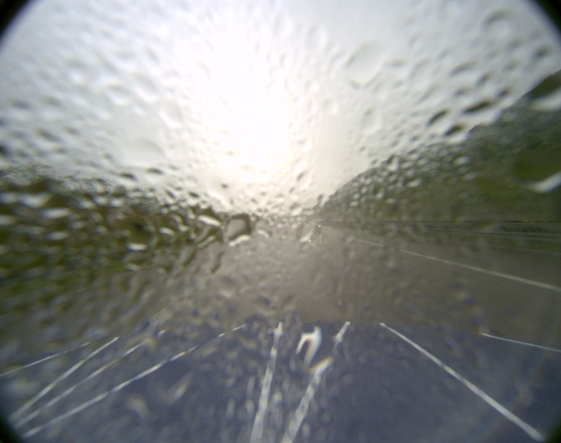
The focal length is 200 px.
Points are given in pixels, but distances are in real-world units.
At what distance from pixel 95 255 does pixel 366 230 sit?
82.6 ft

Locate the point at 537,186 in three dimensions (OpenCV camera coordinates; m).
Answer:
(38.08, -5.46, 29.36)

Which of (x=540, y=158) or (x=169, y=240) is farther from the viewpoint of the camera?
(x=540, y=158)

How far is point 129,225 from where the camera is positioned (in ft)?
47.5

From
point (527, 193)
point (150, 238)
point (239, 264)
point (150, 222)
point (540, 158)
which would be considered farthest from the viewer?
point (540, 158)

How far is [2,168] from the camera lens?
9.84m

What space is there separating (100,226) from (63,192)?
396 centimetres

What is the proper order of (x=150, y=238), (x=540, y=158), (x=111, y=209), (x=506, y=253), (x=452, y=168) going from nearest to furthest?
(x=506, y=253) < (x=150, y=238) < (x=111, y=209) < (x=540, y=158) < (x=452, y=168)

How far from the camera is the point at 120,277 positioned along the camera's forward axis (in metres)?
6.49

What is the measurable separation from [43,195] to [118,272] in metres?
9.48

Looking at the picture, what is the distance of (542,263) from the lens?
7907 mm

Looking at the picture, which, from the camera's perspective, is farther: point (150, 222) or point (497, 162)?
point (497, 162)

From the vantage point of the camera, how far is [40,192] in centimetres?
1170

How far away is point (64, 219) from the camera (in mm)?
10906

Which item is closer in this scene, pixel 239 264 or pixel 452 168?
pixel 239 264

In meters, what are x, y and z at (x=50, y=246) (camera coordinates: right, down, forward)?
(-10.27, 1.03, 8.76)

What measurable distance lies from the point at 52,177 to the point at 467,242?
2586cm

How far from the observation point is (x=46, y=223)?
32.5 feet

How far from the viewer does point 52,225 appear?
9989 millimetres

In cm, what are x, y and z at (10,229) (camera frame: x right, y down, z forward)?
(-1144, 24, 833)

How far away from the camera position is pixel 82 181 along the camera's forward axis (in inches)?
589

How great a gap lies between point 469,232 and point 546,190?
3199 centimetres

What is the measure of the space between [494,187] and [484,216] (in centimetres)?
902
